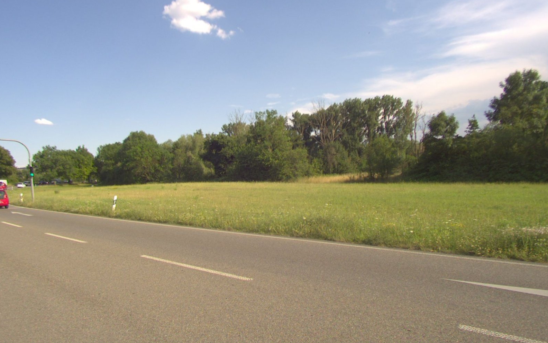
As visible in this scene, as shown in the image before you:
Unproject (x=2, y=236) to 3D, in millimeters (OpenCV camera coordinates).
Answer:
(-8728, 2014, 10434)

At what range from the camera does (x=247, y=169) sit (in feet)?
216

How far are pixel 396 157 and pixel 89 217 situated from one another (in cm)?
3691

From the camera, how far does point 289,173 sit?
5862 cm

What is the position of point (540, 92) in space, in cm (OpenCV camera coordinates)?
(2886, -825, 4010)

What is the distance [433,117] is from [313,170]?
2693cm

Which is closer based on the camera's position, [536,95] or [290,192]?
[290,192]

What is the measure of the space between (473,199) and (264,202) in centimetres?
1017

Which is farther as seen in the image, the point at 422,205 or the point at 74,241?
the point at 422,205

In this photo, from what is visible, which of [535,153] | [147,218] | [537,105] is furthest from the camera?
[537,105]

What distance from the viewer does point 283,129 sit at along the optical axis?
207ft

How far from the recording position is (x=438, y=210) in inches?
515

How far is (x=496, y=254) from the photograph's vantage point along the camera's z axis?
6.94 meters

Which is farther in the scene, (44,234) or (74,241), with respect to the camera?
(44,234)

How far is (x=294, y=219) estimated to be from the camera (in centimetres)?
1199

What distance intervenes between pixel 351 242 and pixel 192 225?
6265mm

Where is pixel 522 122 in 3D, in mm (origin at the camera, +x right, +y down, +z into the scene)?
(25491, -4853, 37834)

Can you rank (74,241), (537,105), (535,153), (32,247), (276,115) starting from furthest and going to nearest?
(276,115), (537,105), (535,153), (74,241), (32,247)

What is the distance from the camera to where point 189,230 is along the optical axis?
11255 millimetres

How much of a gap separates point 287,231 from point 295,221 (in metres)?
0.68

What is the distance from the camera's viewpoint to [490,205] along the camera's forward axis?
46.4 ft

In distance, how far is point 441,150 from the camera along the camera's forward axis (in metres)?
41.0

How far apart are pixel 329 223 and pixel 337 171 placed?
6828 cm
